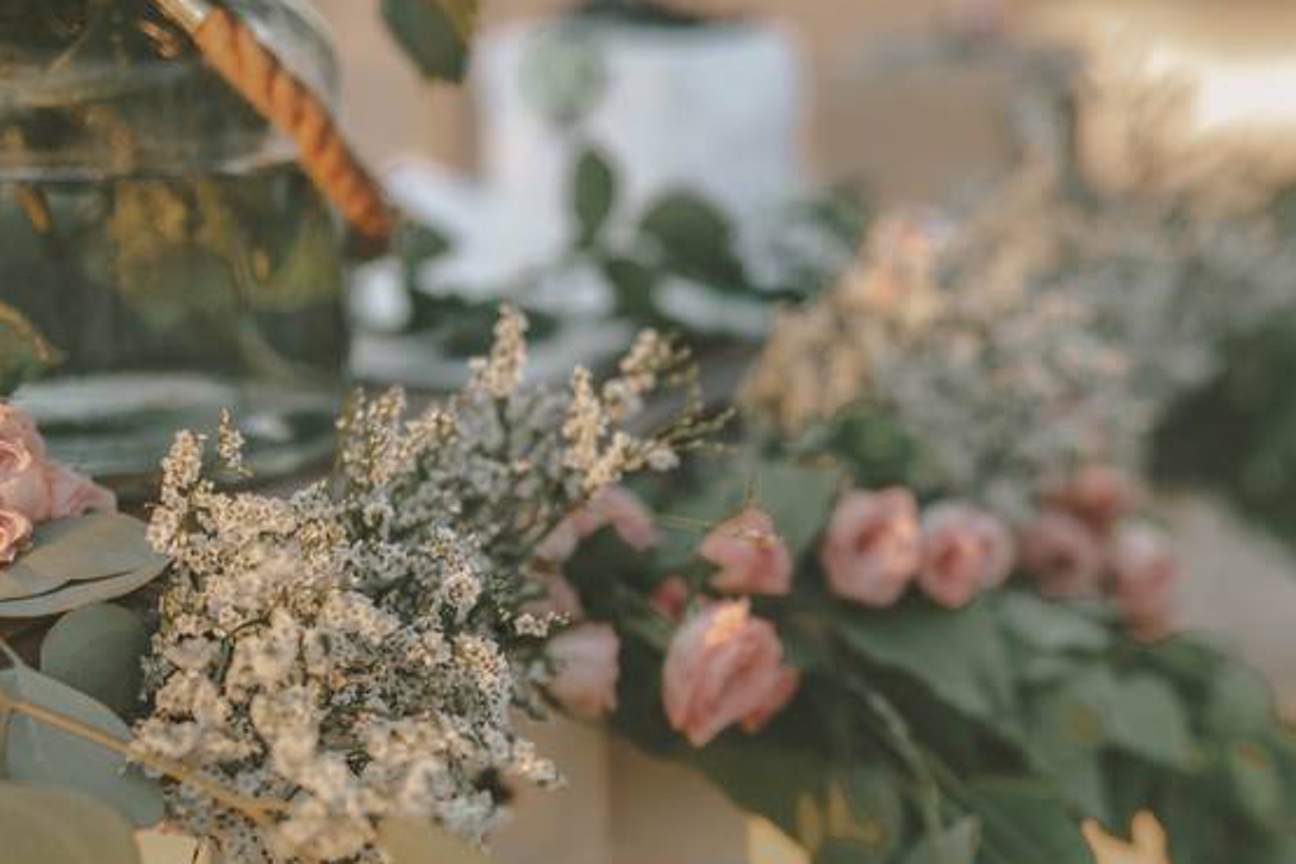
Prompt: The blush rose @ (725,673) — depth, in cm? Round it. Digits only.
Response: 91

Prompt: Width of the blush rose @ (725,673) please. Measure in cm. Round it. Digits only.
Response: 4

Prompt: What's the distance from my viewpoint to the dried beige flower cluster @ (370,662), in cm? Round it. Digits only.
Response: 81

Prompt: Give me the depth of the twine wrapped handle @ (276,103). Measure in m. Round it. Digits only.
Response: 0.91

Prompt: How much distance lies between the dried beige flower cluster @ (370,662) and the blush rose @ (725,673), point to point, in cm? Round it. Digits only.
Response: 13

